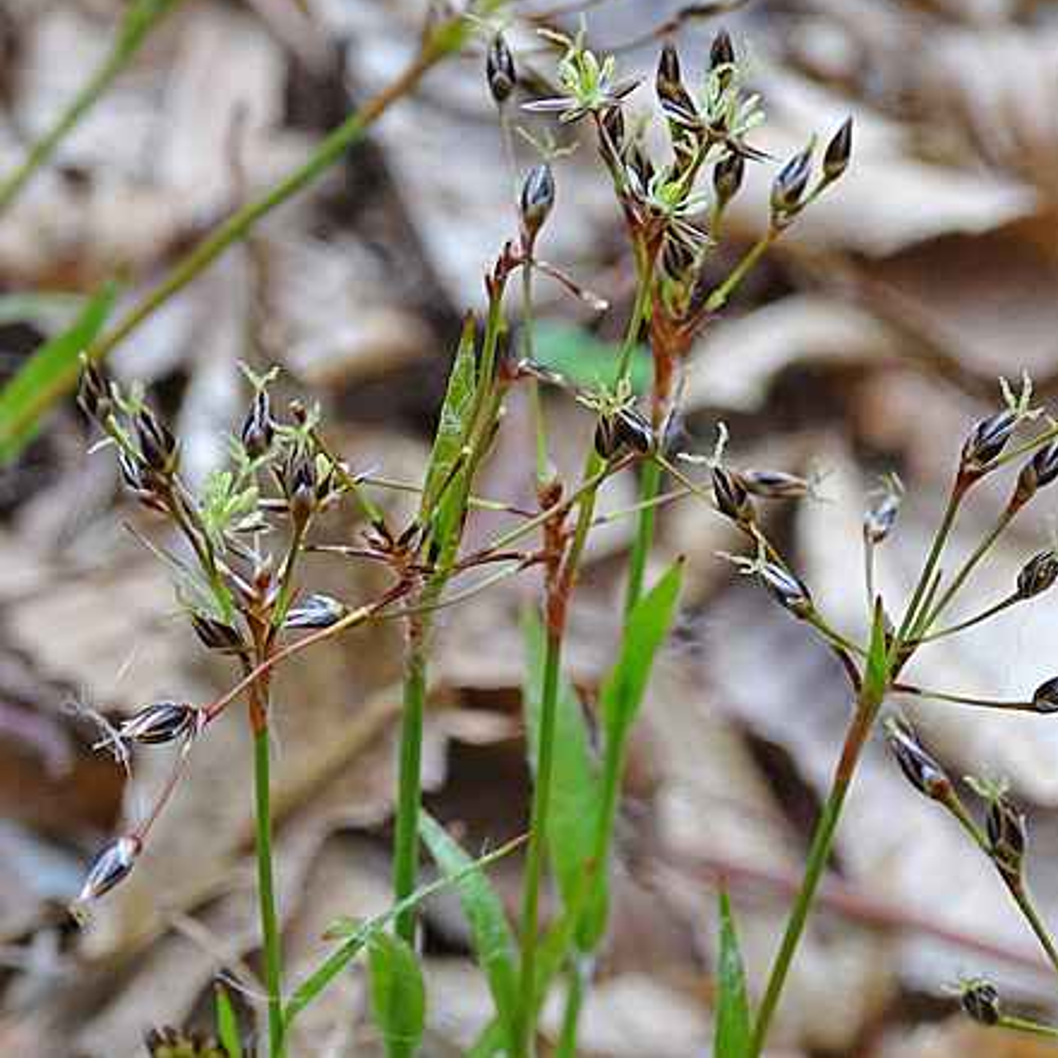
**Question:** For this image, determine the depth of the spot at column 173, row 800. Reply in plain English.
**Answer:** The spot at column 173, row 800 has a depth from the camera of 20.9 cm.

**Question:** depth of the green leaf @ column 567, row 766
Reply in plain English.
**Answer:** In camera coordinates, the green leaf @ column 567, row 766 has a depth of 16.0 cm.

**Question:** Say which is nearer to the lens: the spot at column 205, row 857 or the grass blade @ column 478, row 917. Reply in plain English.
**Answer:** Of the spot at column 205, row 857 and the grass blade @ column 478, row 917, the lower depth value goes to the grass blade @ column 478, row 917.

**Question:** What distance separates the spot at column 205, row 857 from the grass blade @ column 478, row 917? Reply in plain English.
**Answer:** Measured point to point, the spot at column 205, row 857 and the grass blade @ column 478, row 917 are 6.6 cm apart.

